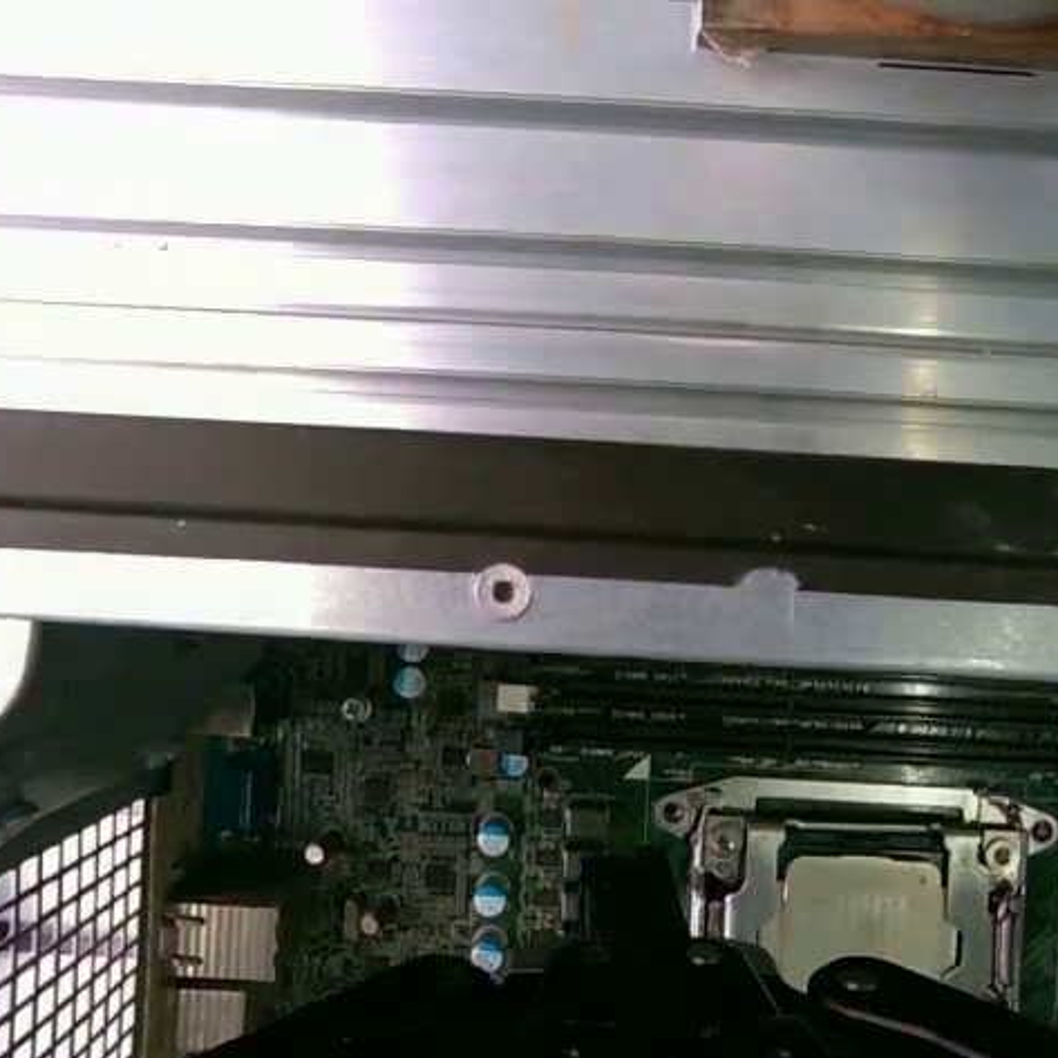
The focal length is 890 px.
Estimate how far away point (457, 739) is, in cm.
22.5
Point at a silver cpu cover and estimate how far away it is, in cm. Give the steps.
Position in the image: (810, 871)
Endpoints: (689, 874), (1021, 899)
Size in the image = √((1021 - 689)² + (899 - 874)²) = 333 px
Physical size ≈ 8.3 cm
Distance = focal length · physical size / size in the image = 890 · 8.3 / 333 = 22.2 cm
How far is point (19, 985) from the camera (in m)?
0.147
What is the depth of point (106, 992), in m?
0.175
